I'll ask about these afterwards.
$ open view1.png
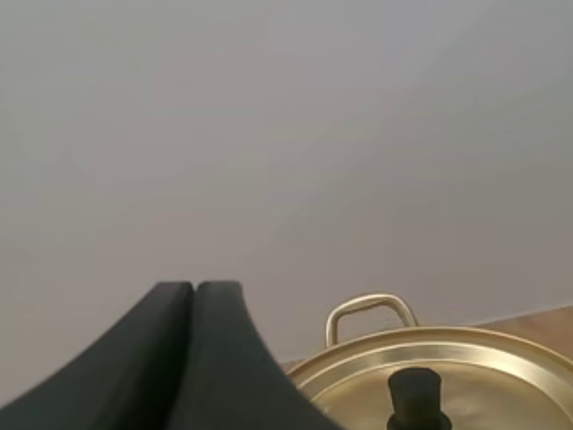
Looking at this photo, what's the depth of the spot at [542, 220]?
About 51.5 cm from the camera.
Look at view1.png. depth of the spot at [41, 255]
The camera is 49.2 cm from the spot at [41, 255].
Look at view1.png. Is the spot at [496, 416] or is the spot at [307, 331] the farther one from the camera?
The spot at [307, 331], I'd say.
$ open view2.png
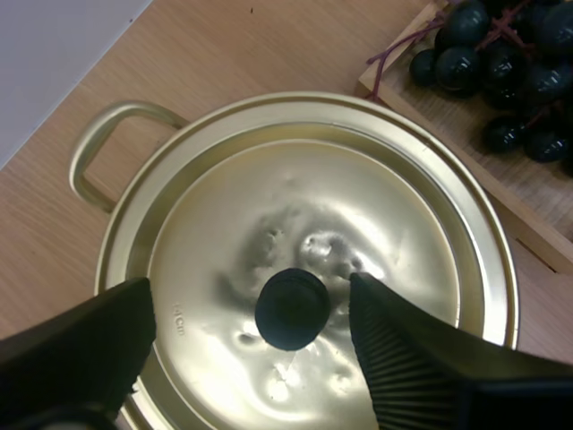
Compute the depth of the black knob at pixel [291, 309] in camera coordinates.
11.5 cm.
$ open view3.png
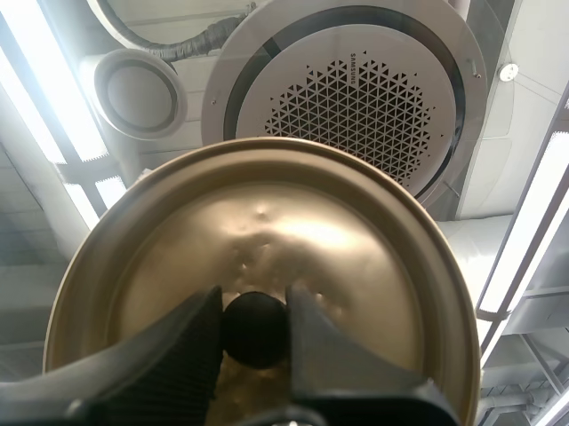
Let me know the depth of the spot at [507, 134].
That's 138.9 cm.
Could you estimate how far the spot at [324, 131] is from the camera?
About 110.9 cm.
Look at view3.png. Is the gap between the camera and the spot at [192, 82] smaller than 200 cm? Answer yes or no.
yes
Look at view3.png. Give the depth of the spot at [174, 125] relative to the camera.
Around 118.7 cm.
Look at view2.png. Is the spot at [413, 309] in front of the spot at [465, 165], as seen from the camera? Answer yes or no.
yes
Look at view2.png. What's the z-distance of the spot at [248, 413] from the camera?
Looks like 14.2 cm.
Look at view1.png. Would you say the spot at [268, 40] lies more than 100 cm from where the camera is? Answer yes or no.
no
